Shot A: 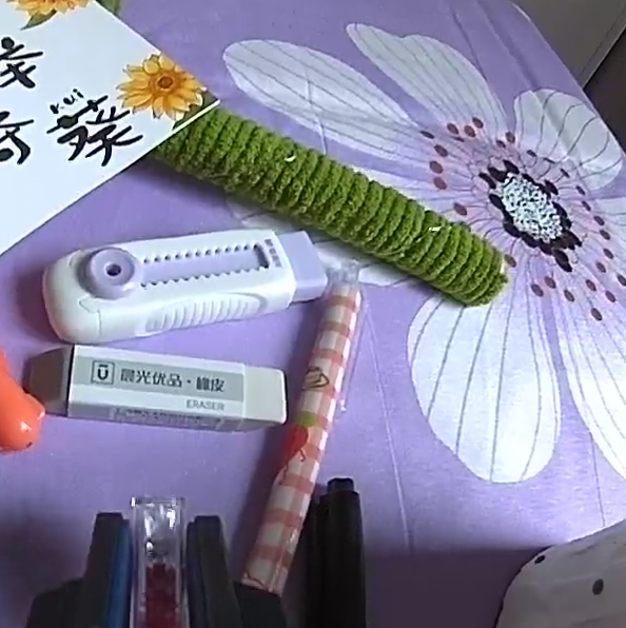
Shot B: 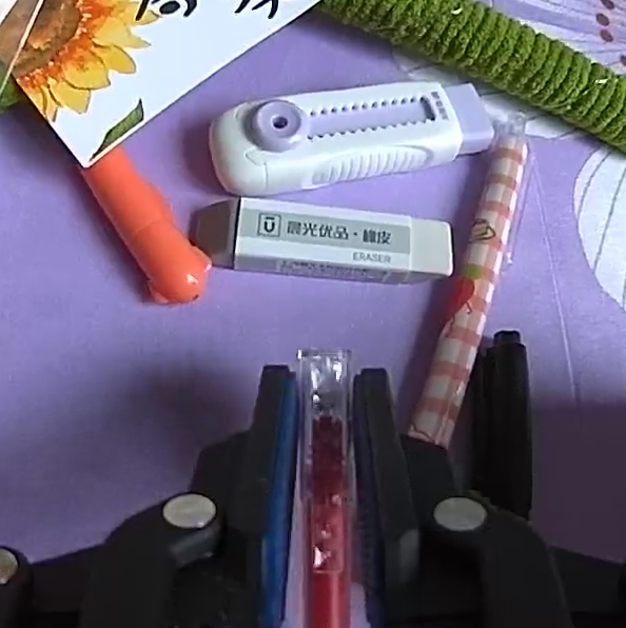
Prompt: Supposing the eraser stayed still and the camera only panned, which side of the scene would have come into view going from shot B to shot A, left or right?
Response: Right.

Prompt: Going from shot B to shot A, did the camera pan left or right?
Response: Right.

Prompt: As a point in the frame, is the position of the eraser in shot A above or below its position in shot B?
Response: Below.

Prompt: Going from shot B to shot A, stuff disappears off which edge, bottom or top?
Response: Bottom.

